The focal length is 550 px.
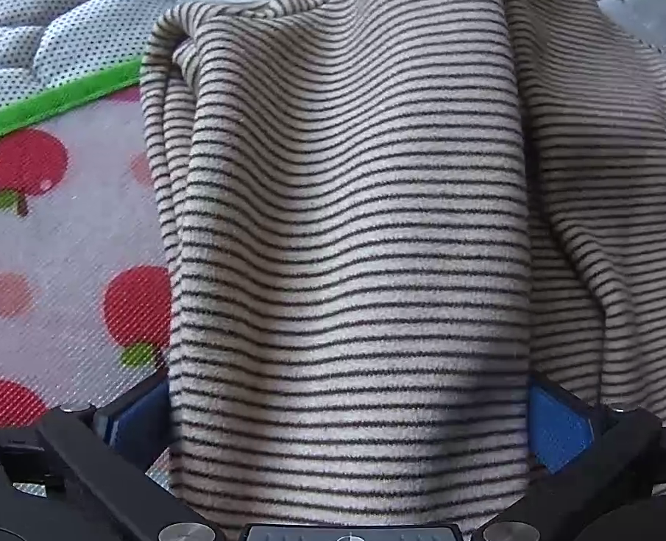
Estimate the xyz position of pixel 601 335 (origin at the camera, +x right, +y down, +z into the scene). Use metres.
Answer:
(0.081, 0.020, 0.153)

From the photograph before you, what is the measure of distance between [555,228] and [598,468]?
3.96 inches

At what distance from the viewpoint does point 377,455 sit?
11.2 cm

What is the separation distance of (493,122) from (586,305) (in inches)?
2.71

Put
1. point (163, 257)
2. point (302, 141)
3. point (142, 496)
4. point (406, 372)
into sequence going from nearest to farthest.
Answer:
point (142, 496) → point (406, 372) → point (302, 141) → point (163, 257)

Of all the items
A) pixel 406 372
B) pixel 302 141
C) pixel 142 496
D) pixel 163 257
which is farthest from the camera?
pixel 163 257

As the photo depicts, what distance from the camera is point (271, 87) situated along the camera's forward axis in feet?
0.46

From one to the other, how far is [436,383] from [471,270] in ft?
0.08

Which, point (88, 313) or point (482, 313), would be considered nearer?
point (482, 313)

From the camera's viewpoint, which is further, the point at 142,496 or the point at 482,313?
the point at 482,313

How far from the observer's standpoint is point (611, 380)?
0.15m

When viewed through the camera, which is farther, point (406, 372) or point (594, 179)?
point (594, 179)

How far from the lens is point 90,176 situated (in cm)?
16.4

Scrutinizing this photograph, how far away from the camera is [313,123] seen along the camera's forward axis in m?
0.14

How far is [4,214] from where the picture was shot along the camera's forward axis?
150 millimetres

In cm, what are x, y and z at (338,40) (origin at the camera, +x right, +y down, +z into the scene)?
(0.1, -6.5, 14.7)

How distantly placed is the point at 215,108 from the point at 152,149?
0.138 ft

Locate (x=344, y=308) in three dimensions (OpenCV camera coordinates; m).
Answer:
(0.002, 0.008, 0.122)

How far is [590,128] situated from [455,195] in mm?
82

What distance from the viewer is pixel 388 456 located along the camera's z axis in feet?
0.37

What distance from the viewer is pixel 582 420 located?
0.10 meters

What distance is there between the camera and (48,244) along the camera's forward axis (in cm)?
15.2

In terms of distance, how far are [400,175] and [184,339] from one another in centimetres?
6.2
